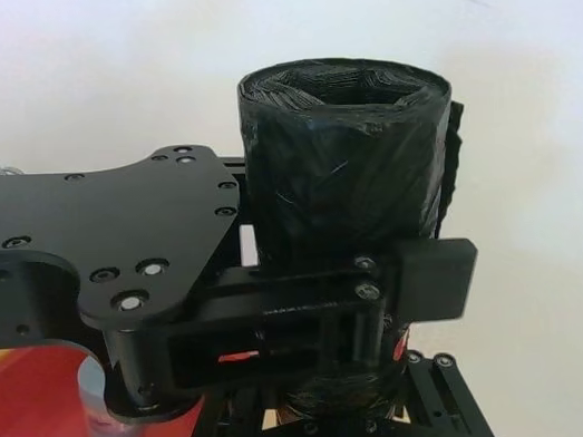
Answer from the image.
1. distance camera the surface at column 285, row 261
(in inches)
Estimated at 3.8 in.
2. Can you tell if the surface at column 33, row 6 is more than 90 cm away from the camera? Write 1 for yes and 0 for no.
0
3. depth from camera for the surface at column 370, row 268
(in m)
The camera is 0.094 m from the surface at column 370, row 268.
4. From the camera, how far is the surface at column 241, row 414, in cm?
Maybe 12.7 cm.
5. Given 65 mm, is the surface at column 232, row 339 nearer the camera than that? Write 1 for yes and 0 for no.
0
